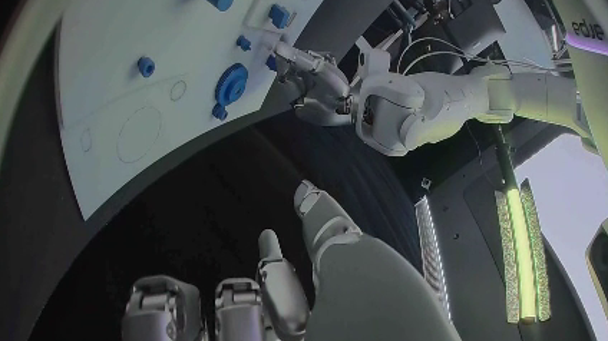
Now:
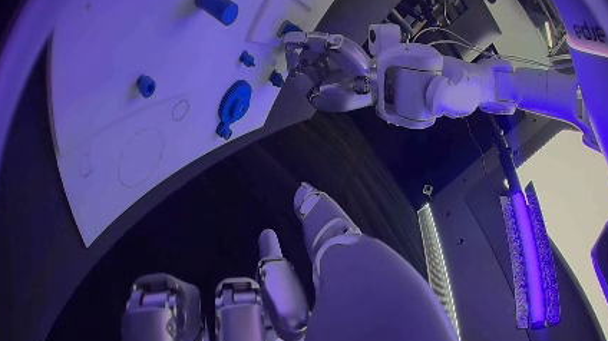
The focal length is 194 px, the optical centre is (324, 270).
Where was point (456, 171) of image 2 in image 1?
[455, 166]
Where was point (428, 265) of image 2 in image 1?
[423, 259]
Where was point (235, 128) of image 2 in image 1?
[231, 110]
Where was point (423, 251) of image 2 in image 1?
[419, 244]
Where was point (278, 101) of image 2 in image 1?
[274, 87]
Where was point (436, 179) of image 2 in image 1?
[435, 173]
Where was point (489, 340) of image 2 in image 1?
[481, 335]
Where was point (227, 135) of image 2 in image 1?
[222, 116]
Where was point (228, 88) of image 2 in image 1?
[225, 70]
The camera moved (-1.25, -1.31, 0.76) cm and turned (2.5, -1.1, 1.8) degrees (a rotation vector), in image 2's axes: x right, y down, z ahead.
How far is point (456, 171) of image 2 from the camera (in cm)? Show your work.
Same point in image 1: (455, 166)
Lens distortion: too large to triangulate
Depth by eye ≈ 240.1 cm
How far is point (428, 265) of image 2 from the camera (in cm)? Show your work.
Same point in image 1: (423, 259)
Lens distortion: too large to triangulate
Depth by eye ≈ 215.8 cm
